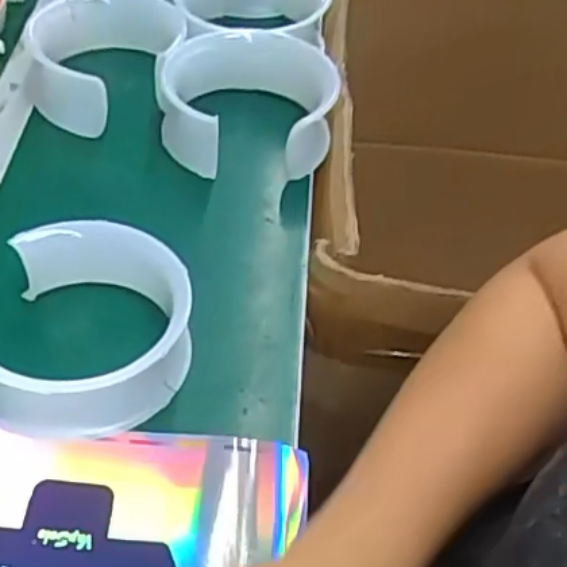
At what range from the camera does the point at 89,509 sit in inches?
16.00

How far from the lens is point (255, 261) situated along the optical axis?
579 mm

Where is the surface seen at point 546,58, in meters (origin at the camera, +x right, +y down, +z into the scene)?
(0.281, -0.234, 0.951)

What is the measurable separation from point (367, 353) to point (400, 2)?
1.614 feet

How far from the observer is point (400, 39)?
93.7 cm

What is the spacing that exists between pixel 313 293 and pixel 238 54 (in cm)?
25.1

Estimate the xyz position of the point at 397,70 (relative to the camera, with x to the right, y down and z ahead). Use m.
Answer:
(0.124, -0.234, 0.969)

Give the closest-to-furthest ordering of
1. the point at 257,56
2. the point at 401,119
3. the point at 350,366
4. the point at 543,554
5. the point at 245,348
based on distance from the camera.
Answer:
the point at 543,554 < the point at 245,348 < the point at 350,366 < the point at 257,56 < the point at 401,119

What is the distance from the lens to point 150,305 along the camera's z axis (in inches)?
20.67

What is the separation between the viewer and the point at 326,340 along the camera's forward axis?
56.2cm

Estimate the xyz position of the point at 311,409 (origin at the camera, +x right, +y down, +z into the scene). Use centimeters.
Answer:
(2.1, 10.2, 60.1)

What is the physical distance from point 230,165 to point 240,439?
0.282 meters

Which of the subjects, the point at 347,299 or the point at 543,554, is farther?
the point at 347,299

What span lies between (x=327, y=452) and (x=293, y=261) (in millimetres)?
164

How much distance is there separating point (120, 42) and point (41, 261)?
0.328 metres

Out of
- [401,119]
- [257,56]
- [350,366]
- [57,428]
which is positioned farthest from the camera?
[401,119]

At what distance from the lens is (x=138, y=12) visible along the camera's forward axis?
74.1cm

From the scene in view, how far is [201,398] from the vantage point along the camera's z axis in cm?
47.1

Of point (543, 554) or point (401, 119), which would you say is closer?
point (543, 554)

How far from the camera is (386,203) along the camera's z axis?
1113mm

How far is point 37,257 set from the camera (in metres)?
0.500

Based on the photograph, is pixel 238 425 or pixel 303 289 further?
pixel 303 289

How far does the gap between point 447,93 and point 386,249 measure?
0.833 feet
